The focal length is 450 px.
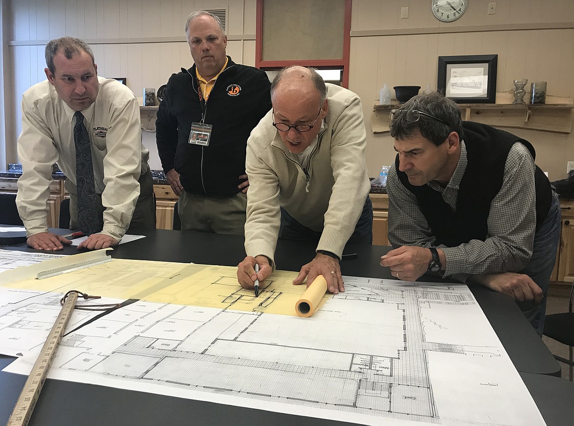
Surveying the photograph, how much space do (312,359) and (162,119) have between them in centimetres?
209

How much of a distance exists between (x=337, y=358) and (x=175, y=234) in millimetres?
1326

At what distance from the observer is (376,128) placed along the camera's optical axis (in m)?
4.29

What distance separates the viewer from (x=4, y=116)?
5027 millimetres

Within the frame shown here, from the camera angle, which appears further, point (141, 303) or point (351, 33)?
point (351, 33)

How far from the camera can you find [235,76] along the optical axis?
230 cm

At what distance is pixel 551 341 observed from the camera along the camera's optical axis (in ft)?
9.47

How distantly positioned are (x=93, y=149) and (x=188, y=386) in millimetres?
1605

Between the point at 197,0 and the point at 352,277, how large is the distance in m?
4.11

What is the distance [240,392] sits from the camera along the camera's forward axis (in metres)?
0.65

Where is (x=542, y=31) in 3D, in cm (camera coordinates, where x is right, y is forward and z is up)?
(220, 389, 157)

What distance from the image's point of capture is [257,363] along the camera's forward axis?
742mm

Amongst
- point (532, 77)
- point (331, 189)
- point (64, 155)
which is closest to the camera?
point (331, 189)

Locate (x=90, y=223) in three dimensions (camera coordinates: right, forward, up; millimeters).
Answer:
(-834, 1917, -44)

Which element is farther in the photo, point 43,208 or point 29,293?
point 43,208

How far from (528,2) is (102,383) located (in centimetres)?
447

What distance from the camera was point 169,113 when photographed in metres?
2.48

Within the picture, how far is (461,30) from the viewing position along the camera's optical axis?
157 inches

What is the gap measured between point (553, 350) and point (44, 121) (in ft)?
9.85

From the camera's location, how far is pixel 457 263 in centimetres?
127

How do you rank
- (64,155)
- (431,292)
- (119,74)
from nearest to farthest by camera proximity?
(431,292), (64,155), (119,74)

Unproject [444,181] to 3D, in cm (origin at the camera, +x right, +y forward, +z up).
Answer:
(50, 144, 10)

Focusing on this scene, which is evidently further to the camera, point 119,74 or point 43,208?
point 119,74
